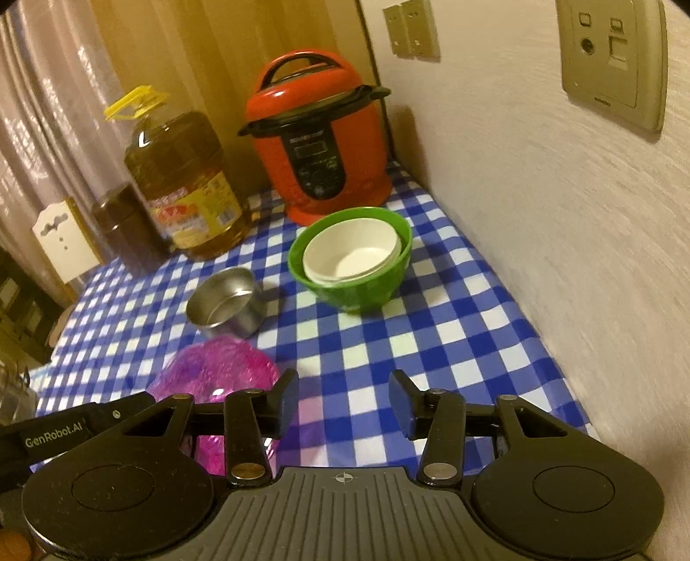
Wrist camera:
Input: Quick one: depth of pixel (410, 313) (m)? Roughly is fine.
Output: I'd say 0.38 meters.
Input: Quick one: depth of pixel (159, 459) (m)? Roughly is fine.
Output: I'd say 0.05 meters.
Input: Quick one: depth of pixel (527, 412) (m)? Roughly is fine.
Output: I'd say 0.07 meters.
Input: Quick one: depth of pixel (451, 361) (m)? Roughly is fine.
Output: I'd say 0.32 meters.
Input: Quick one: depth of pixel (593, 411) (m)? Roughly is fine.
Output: I'd say 0.22 meters.
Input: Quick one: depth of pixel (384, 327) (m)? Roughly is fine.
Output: I'd say 0.38 meters.
